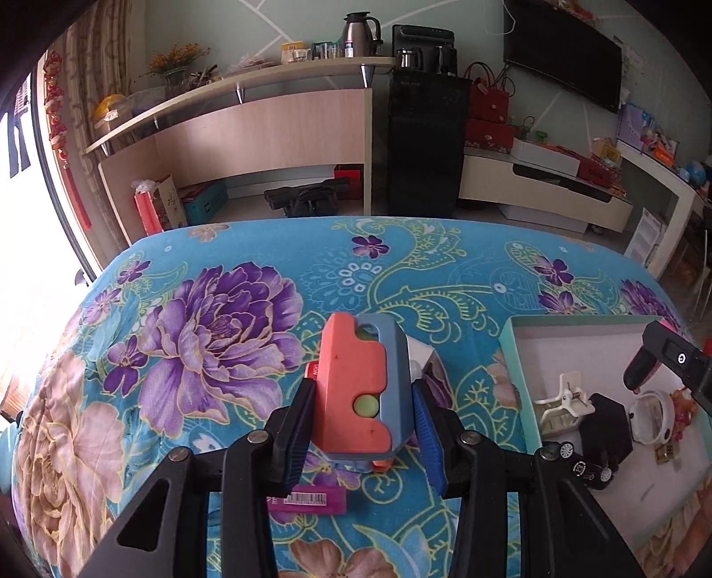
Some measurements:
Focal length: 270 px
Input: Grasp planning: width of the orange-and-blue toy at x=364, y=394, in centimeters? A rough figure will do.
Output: 4
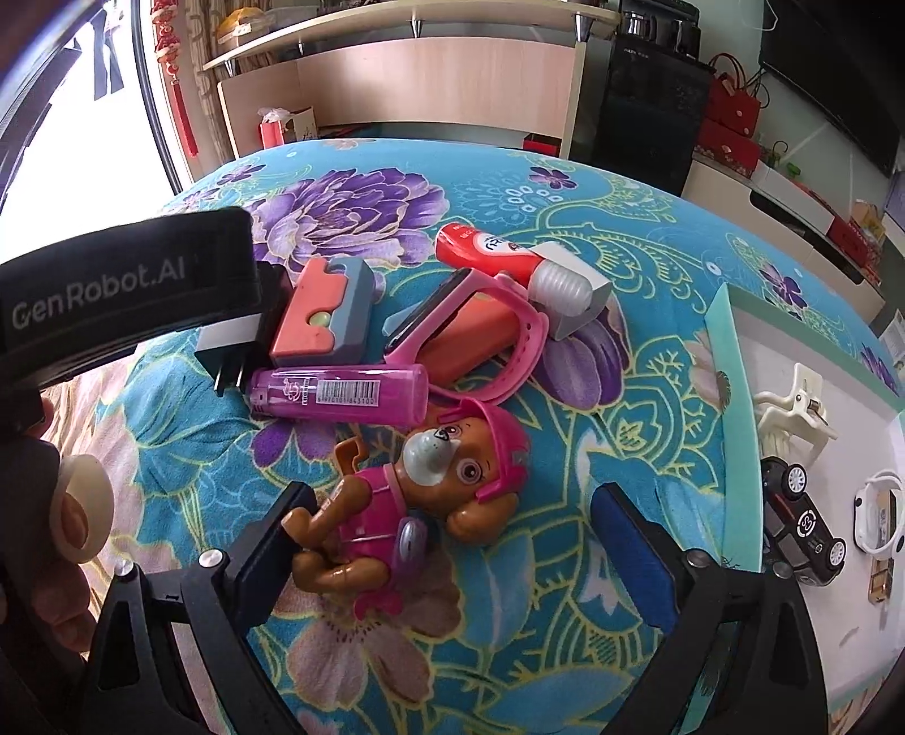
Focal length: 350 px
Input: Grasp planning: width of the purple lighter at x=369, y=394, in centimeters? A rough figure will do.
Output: 2
